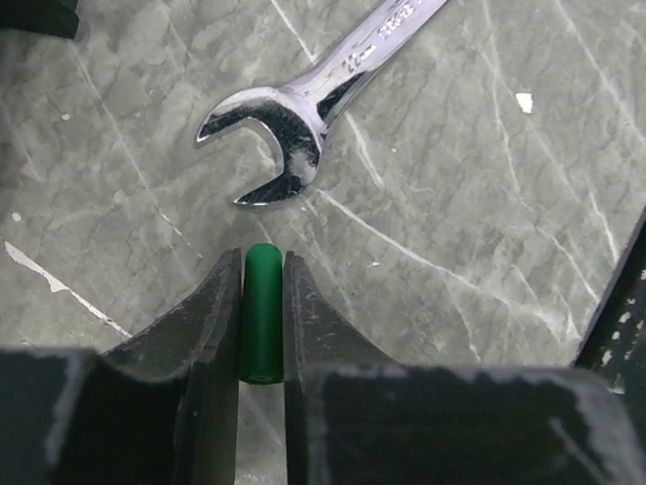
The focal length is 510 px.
[request] Given the gripper's current pointing direction, how far ahead of the fingertips is the wrench, in mm? A rough figure will do. Answer in a sentence.
[reply] That'd be 62 mm.
[request] Estimate the left/right move needed to align the gripper with the wrench. Measure in mm. A rough figure will do. Tell me briefly.
[reply] Looks like 8 mm right.
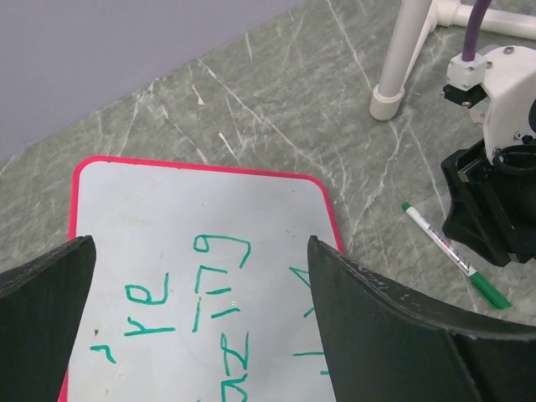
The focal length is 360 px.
[request] Given the gripper's current pointing direction, how far ahead of the fingertips is the green cap near (491, 293), in mm? A rough figure will do. Answer in a sentence.
[reply] That'd be 81 mm.
[request] Estimate the left/right move needed to align the gripper with the green cap near (491, 293). Measure in mm. A rough figure will do. Tell me briefly.
[reply] Looks like 288 mm right.
